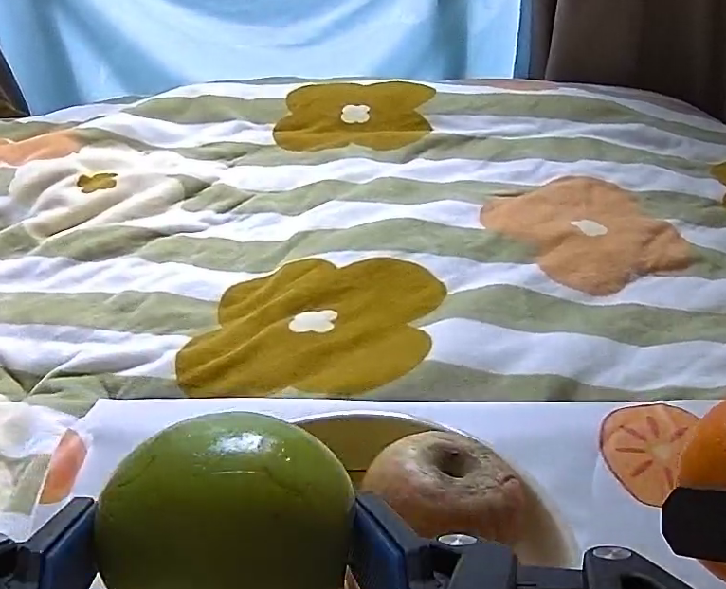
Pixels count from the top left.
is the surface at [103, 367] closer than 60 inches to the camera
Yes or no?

Yes

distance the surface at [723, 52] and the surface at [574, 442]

53.3 inches

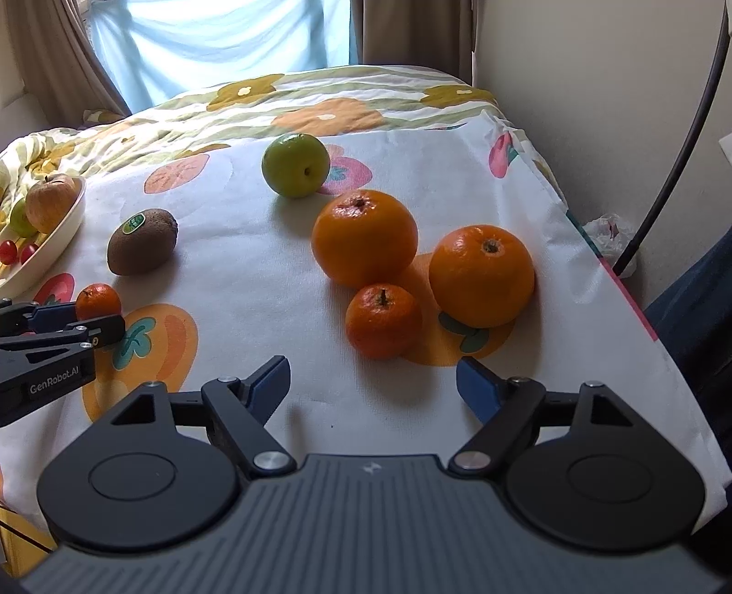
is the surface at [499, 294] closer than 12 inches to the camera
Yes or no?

Yes

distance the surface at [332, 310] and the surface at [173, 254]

5.6 inches

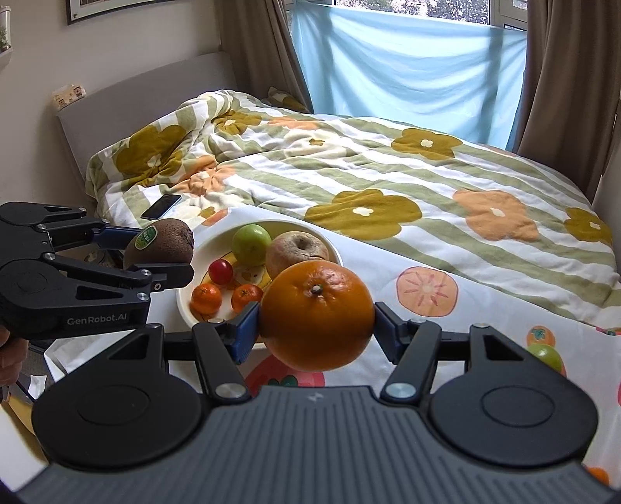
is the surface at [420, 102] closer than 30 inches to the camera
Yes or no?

No

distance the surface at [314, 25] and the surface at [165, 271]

66.6 inches

